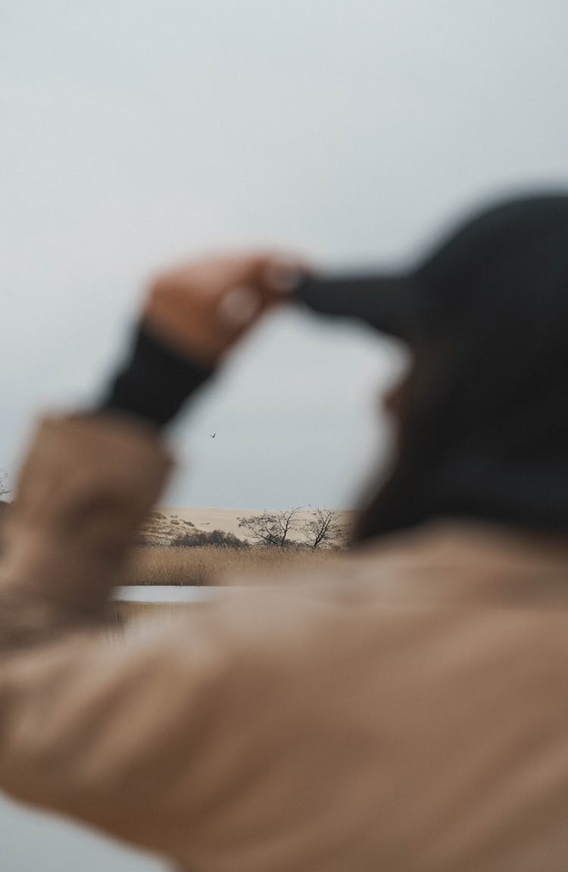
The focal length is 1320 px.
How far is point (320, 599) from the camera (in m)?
0.94
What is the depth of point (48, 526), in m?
1.01
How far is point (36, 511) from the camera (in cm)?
102.3
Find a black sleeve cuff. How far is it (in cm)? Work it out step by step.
Location: (154, 381)
Edges: (98, 410), (195, 360)
Size in pixels = √((195 − 98)² + (410 − 360)²) = 109 px
True size ≈ 8.5 cm
Depth = focal length × true size ÷ size in pixels = 1320 × 8.5 ÷ 109 = 102.9 cm
